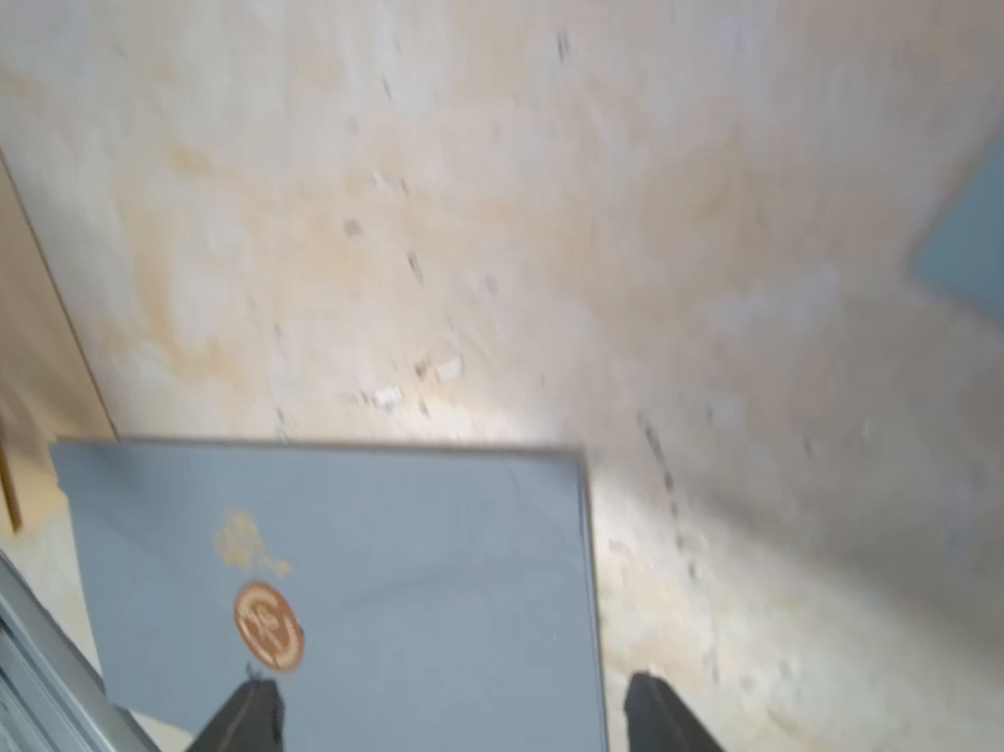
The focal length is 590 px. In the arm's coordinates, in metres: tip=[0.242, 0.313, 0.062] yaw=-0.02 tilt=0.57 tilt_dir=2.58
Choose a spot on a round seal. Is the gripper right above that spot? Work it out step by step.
Round seal: at (267, 622)
Spot straight below the gripper: (565, 550)
Error right in the image ≈ -0.100 m
Error up in the image ≈ -0.049 m
Image right, in the arm's axes = (cos(yaw), sin(yaw)) = (cos(-0.02), sin(-0.02)) = (1.000, -0.020)
Image up, in the arm's axes = (-sin(yaw), cos(yaw)) = (0.020, 1.000)
Move = error right * image right + error up * image up = -0.100 * (1.000, -0.020) + (-0.049) * (0.020, 1.000) = (-0.101, -0.047) m
Goal = tip + move = (0.242, 0.313) + (-0.101, -0.047) = (0.141, 0.266) m
Distance to move = sqrt((-0.101)^2 + (-0.047)^2) = 0.111 m
Lined up (within 0.02 m)? 0.111 >= 0.02, so no
